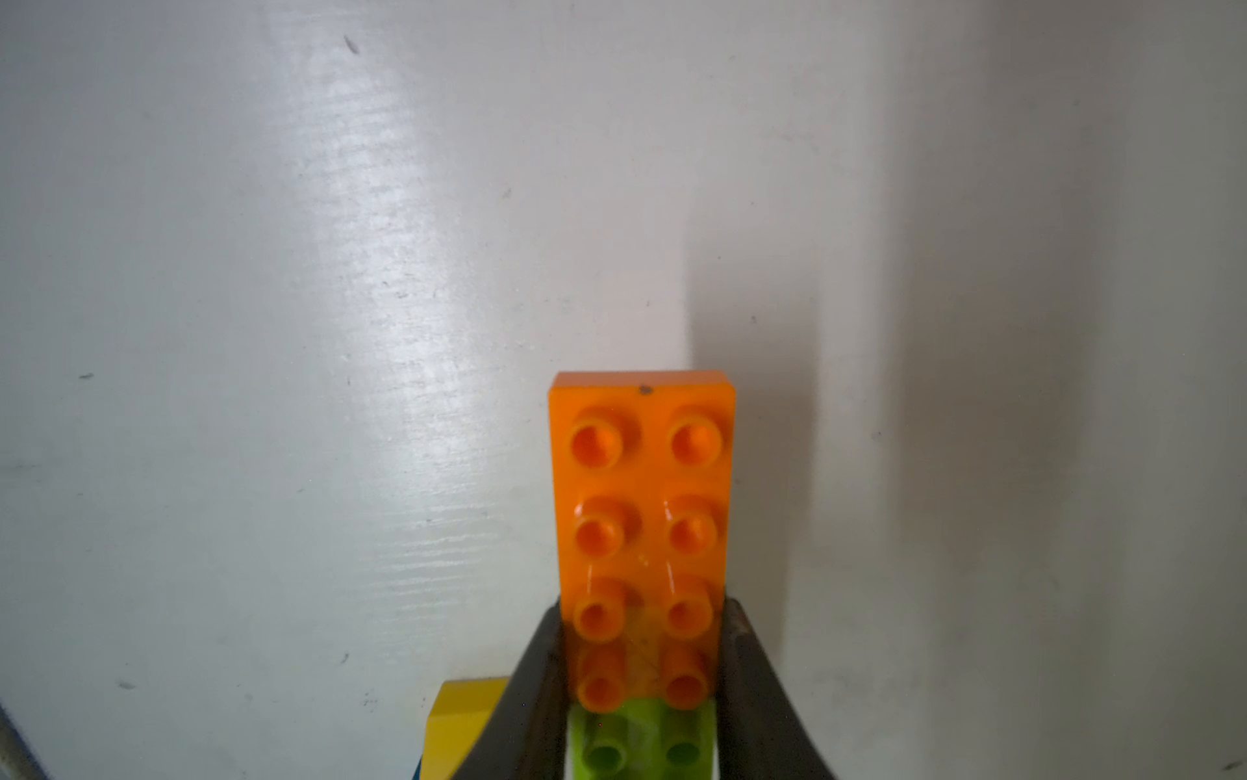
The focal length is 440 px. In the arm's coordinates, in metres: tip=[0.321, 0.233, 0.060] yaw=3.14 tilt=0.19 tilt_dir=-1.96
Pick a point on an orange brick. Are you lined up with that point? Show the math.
Orange brick: at (640, 472)
Spot straight below the gripper: (633, 633)
Error right in the picture ~ 0.001 m
Error up in the picture ~ 0.038 m
Picture right, in the arm's axes = (cos(yaw), sin(yaw)) = (cos(3.14), sin(3.14)) = (-1.000, 0.002)
Picture up, in the arm's axes = (-sin(yaw), cos(yaw)) = (-0.002, -1.000)
Move = error right * picture right + error up * picture up = 0.001 * (-1.000, 0.002) + 0.038 * (-0.002, -1.000) = (-0.001, -0.038) m
Goal = tip + move = (0.321, 0.233) + (-0.001, -0.038) = (0.320, 0.195) m
Distance to move = sqrt((-0.001)**2 + (-0.038)**2) = 0.038 m
Lined up (within 0.02 m)? 0.038 >= 0.02, so no
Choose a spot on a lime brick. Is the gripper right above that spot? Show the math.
Lime brick: at (640, 742)
Spot straight below the gripper: (633, 633)
Error right in the picture ~ 0.001 m
Error up in the picture ~ -0.019 m
Picture right, in the arm's axes = (cos(yaw), sin(yaw)) = (cos(3.14), sin(3.14)) = (-1.000, 0.002)
Picture up, in the arm's axes = (-sin(yaw), cos(yaw)) = (-0.002, -1.000)
Move = error right * picture right + error up * picture up = 0.001 * (-1.000, 0.002) + (-0.019) * (-0.002, -1.000) = (-0.001, 0.019) m
Goal = tip + move = (0.321, 0.233) + (-0.001, 0.019) = (0.320, 0.252) m
Distance to move = sqrt((-0.001)**2 + 0.019**2) = 0.019 m
Lined up (within 0.02 m)? 0.019 < 0.02, so yes
